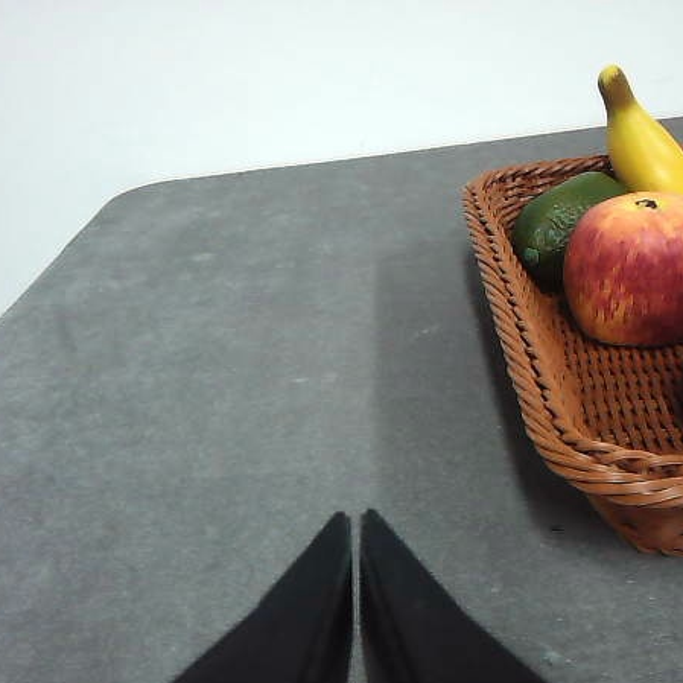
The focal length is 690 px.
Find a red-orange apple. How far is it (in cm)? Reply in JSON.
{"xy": [644, 250], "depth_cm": 30.7}
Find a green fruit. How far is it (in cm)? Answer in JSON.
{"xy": [546, 221], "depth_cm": 37.7}
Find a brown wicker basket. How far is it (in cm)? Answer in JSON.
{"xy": [600, 403], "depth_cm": 31.0}
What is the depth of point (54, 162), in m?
0.718
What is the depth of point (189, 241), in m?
0.581
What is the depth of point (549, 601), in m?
0.240
